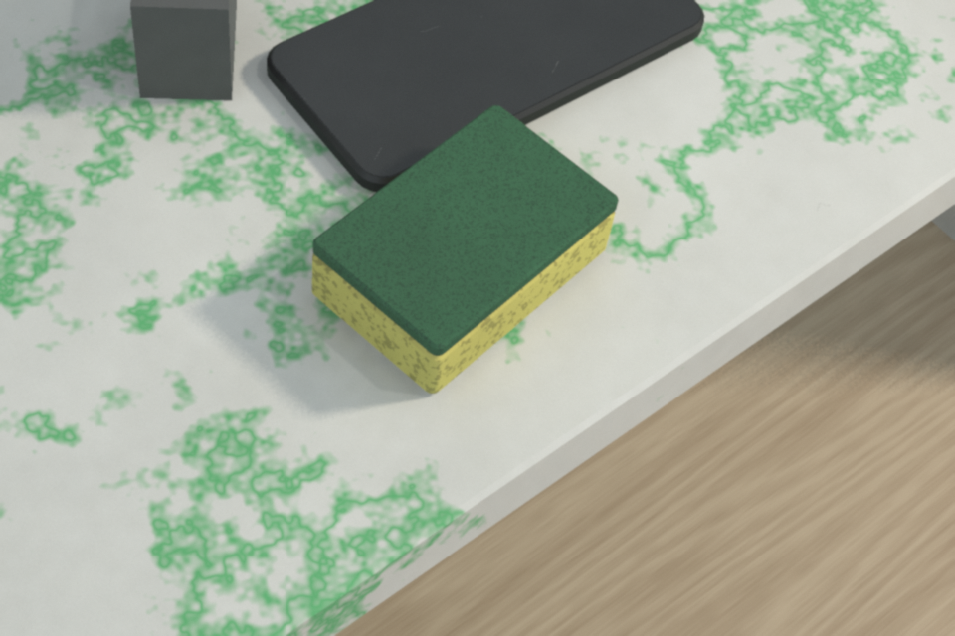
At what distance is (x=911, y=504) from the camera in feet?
4.302

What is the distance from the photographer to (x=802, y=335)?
1.394 meters

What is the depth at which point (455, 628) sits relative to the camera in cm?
121.6

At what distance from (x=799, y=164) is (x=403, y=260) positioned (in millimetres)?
167

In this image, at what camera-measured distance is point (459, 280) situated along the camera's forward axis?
535 mm

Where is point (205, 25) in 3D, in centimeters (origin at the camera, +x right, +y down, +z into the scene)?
(-9.4, -10.1, 57.5)

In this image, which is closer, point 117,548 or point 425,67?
point 117,548

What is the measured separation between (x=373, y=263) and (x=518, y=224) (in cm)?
5.1

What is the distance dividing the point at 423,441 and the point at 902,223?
20.9 cm

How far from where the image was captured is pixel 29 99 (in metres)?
0.599

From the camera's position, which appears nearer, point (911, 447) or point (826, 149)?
point (826, 149)

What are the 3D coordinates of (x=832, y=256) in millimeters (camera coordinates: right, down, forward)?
(126, -22, 594)

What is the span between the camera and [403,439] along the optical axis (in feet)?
1.752

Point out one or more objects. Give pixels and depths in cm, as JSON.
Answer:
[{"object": "phone", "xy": [460, 68], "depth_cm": 61.6}]

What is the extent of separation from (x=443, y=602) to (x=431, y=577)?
2.2cm

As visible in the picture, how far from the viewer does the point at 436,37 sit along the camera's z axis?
24.56 inches

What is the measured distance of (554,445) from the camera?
53.9cm
